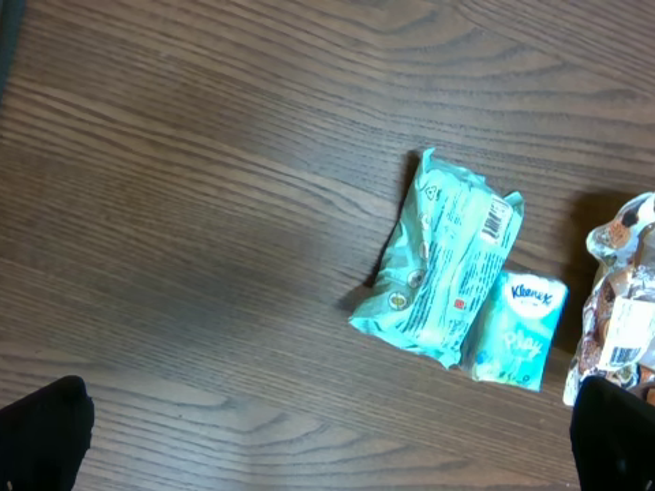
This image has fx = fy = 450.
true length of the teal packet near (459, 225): 4.7in.
